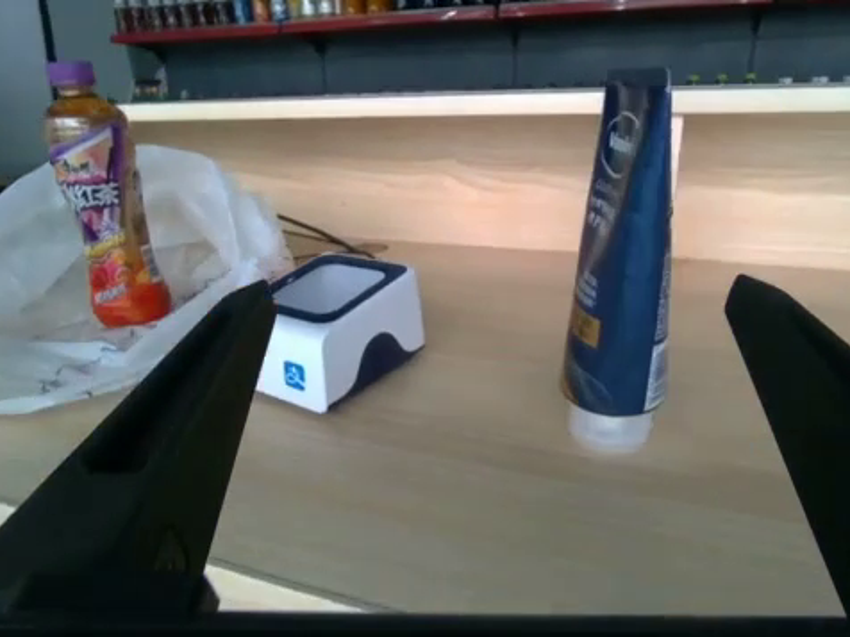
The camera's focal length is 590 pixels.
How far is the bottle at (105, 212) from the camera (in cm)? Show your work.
Real size ≈ 21.6 cm
Opposite edges: (70, 64), (132, 324)
Size in the image = √((132 - 70)² + (324 - 64)²) = 267 px
Distance from the camera = focal length · real size / size in the image = 590 · 21.6 / 267 = 47.7 cm
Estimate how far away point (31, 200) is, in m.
0.55
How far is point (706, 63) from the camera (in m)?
1.76
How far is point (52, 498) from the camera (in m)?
0.07
